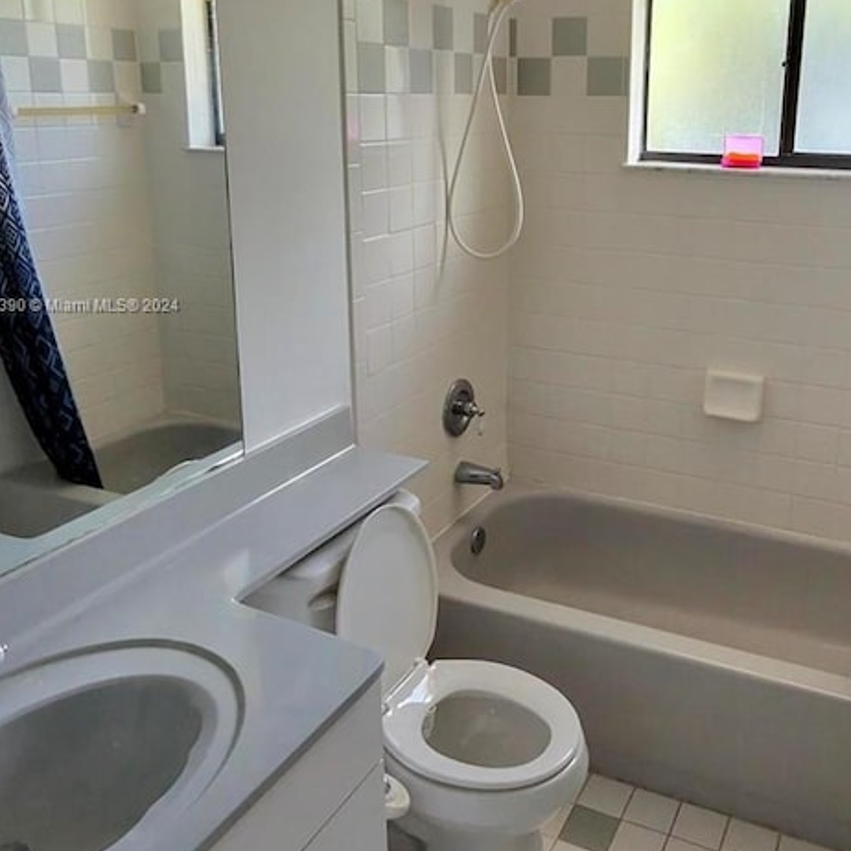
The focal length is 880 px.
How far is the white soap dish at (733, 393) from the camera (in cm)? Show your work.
Endpoints: (702, 395), (764, 395)
True span ≈ 19.5 cm
Span in the image = 764 − 702 = 62 px
Depth = focal length × true span / span in the image = 880 × 19.5 / 62 = 276.8 cm
